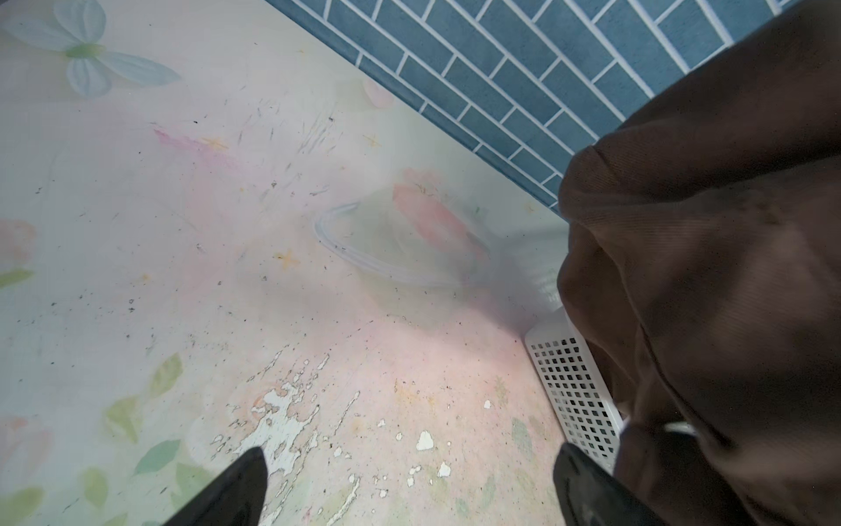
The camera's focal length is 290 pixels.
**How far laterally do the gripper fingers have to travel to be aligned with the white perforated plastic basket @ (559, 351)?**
Right by 20.5 cm

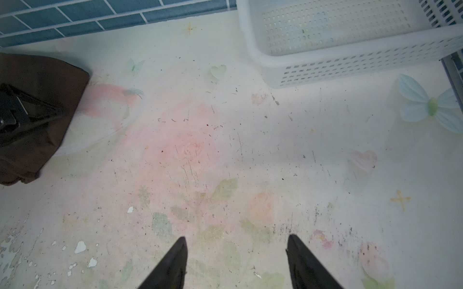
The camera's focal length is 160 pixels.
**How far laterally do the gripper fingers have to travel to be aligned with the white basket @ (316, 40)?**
Right by 16.4 cm

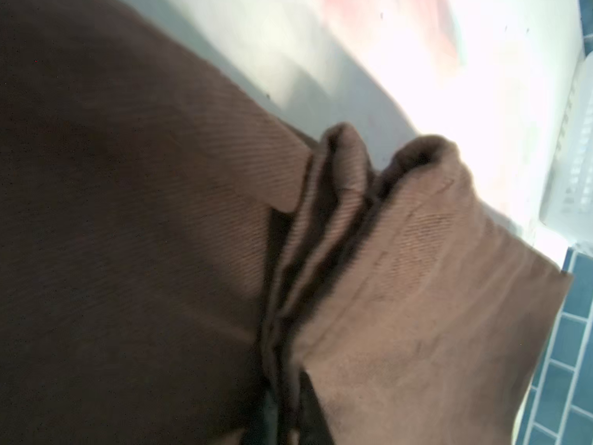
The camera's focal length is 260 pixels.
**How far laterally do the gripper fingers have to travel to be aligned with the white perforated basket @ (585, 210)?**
Right by 34.4 cm

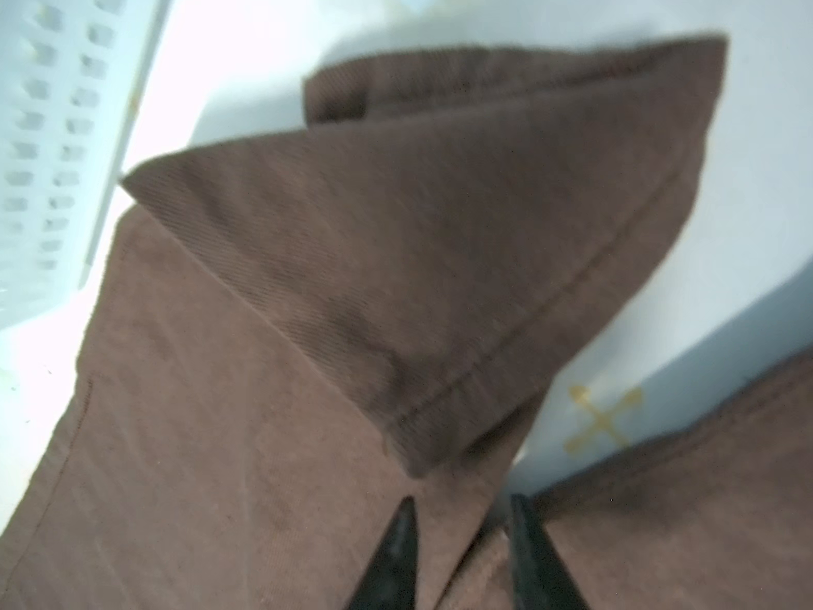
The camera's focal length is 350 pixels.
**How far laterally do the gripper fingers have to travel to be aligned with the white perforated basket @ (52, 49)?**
Left by 12.0 cm

